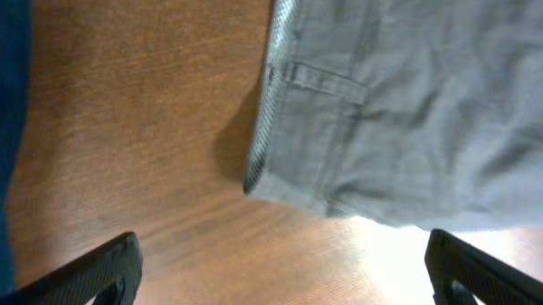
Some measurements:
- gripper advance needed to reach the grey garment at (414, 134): 4.3 in
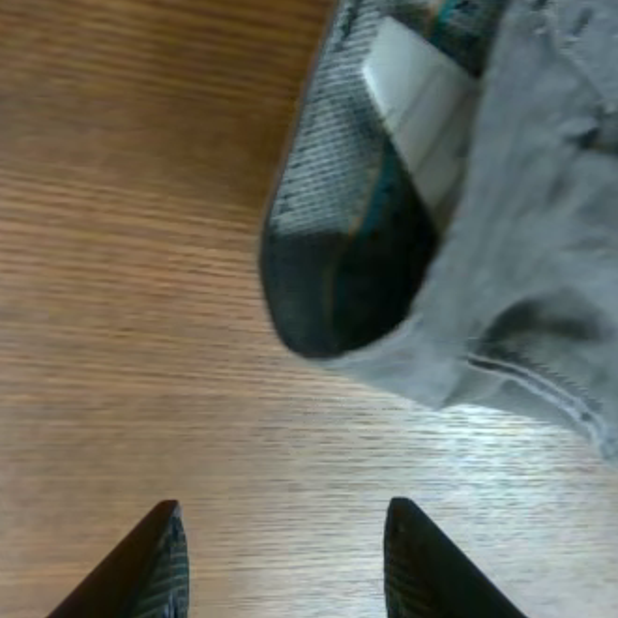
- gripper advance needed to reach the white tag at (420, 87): 2.5 in
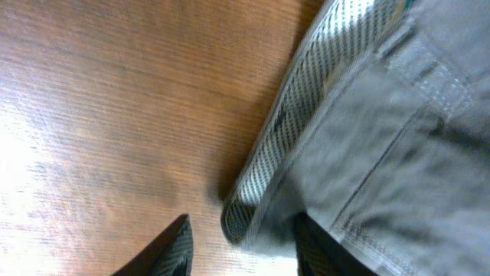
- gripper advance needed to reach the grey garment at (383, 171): 0.6 in
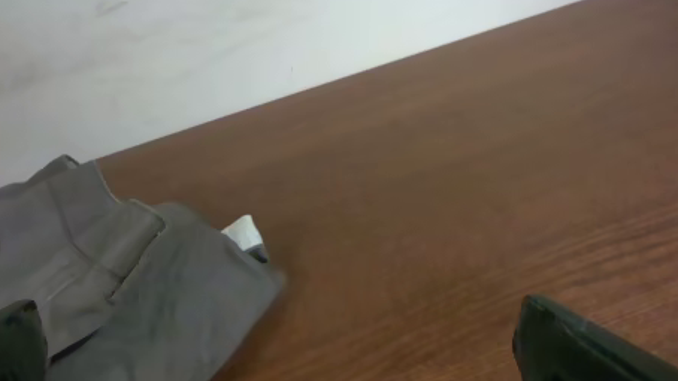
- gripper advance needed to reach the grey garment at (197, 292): 5.9 in
